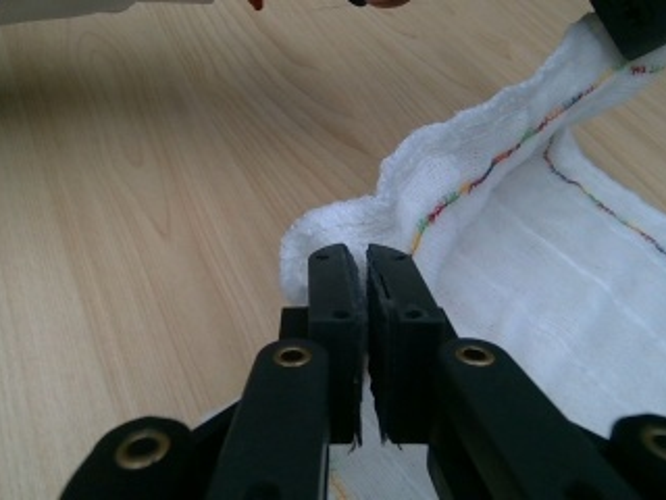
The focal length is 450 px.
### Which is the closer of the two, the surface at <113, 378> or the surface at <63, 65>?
the surface at <113, 378>

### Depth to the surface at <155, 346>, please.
Around 18.0 cm.

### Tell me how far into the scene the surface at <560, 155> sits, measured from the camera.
28.9 cm from the camera.

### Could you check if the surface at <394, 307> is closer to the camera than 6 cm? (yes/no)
No.

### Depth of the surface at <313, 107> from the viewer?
Roughly 28.1 cm from the viewpoint.

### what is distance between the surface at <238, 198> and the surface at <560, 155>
Estimated: 20.4 cm.

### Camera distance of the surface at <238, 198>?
That's 22.9 cm.

